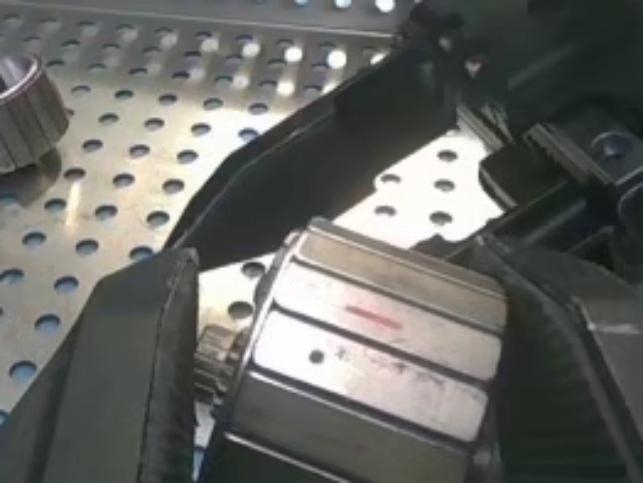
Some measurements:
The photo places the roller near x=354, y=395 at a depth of 88mm.
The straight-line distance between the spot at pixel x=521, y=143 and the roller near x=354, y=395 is 99mm.
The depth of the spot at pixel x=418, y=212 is 265mm.
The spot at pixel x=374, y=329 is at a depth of 92mm.
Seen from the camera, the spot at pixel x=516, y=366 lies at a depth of 94mm.
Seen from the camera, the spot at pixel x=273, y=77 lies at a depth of 318mm.
